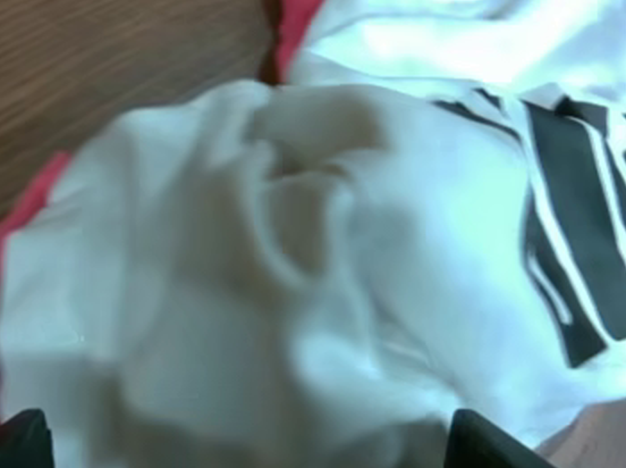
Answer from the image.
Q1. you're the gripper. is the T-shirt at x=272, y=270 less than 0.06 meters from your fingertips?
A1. yep

